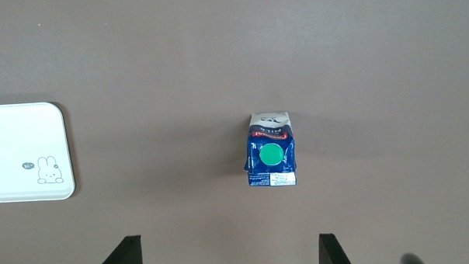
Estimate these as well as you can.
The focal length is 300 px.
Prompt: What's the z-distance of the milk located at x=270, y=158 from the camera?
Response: 438 mm.

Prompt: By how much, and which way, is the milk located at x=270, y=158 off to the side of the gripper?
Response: Right: 43 mm.

